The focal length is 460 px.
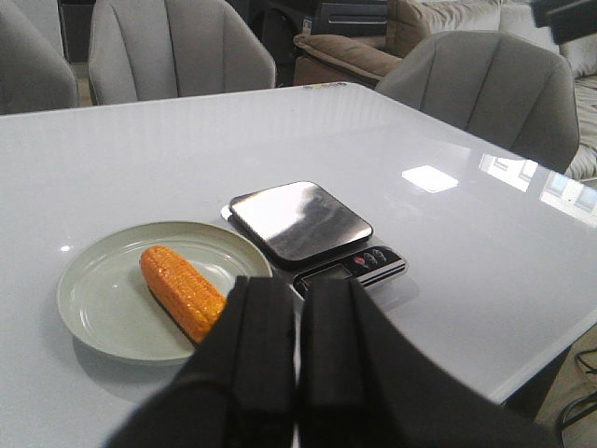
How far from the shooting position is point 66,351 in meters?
0.390

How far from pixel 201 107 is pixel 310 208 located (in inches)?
17.98

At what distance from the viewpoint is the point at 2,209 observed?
0.556 meters

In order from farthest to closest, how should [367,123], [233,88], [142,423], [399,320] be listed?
1. [233,88]
2. [367,123]
3. [399,320]
4. [142,423]

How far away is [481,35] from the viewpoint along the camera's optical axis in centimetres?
110.8

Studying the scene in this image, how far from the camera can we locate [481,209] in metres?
0.698

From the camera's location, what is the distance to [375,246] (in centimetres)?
53.8

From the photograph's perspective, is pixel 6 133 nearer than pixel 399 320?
No

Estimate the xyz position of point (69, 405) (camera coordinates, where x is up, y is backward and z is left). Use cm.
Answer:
(-15.4, -35.1, 17.5)

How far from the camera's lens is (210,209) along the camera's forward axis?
608mm

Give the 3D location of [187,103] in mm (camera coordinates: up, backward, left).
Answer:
(204, -937, 227)

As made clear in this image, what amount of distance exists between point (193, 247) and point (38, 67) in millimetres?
696

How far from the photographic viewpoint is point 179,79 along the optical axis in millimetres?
1234

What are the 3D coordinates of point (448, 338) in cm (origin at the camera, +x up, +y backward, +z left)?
(-13.5, -46.0, -14.9)

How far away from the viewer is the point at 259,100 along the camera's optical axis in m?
1.005

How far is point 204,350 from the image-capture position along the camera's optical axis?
0.268 feet

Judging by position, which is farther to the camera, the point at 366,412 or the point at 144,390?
the point at 144,390

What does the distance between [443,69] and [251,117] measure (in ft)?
1.862

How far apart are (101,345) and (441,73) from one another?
1.068 meters

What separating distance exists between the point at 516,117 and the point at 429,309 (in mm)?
754

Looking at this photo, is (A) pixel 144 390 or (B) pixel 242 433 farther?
(A) pixel 144 390

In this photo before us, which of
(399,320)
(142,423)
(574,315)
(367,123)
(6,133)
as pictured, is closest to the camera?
(142,423)

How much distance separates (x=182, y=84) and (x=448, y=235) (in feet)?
2.899
